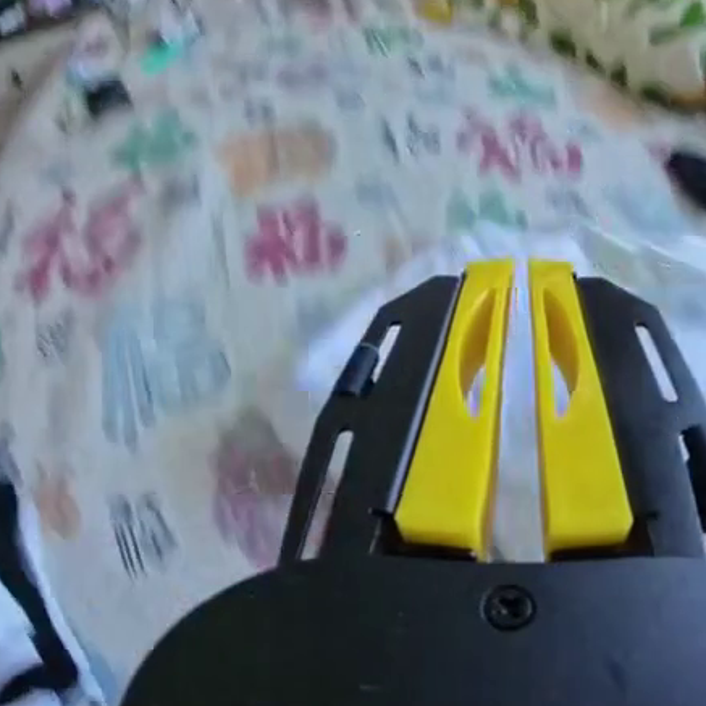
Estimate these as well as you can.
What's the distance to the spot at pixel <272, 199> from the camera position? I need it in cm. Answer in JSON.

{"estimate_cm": 66.7}

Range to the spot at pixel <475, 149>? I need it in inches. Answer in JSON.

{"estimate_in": 28.1}

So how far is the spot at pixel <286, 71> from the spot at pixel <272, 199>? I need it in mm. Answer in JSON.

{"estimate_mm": 444}

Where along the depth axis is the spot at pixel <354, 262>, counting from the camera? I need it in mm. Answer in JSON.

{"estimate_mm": 593}

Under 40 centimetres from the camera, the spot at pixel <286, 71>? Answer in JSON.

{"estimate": false}

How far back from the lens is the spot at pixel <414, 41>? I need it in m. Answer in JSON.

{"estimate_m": 0.976}

